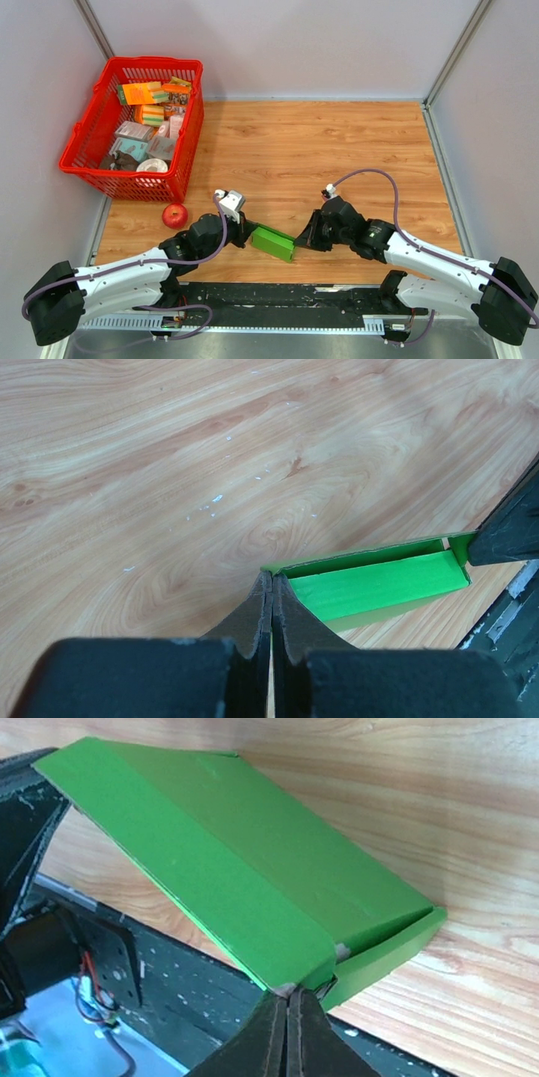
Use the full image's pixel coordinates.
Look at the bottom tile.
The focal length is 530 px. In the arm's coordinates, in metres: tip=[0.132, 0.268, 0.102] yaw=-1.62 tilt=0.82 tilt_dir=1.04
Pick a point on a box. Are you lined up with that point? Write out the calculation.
Box: pixel (226, 867)
Going straight down, the gripper lands at: (392, 923)
Error right in the image: about -0.033 m
Error up in the image: about 0.026 m
Image right, in the arm's axes = (cos(yaw), sin(yaw)) = (cos(-1.62), sin(-1.62)) = (-0.049, -0.999)
Image up, in the arm's axes = (-sin(yaw), cos(yaw)) = (0.999, -0.049)
Move = error right * image right + error up * image up = -0.033 * (-0.049, -0.999) + 0.026 * (0.999, -0.049) = (0.028, 0.032) m
New position = tip + move = (0.132, 0.268) + (0.028, 0.032) = (0.160, 0.300) m
Distance to move = sqrt(0.028^2 + 0.032^2) = 0.043 m
Lined up (within 0.02 m)? 0.043 >= 0.02, so no
